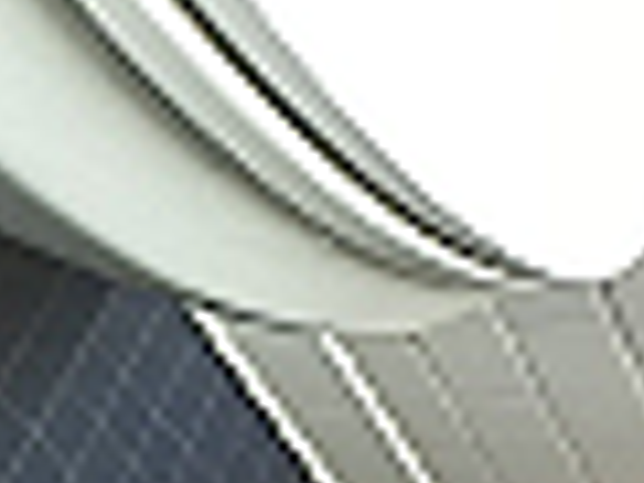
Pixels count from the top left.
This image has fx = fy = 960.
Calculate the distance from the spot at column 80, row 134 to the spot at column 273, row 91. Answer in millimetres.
49 millimetres
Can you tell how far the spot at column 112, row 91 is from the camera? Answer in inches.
9.1 inches
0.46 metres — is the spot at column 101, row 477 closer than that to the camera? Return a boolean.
false
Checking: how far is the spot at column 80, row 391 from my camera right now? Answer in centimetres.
73.9 centimetres
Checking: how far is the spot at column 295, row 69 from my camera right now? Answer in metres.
0.227 metres
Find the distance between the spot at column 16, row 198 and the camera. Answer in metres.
0.262 metres
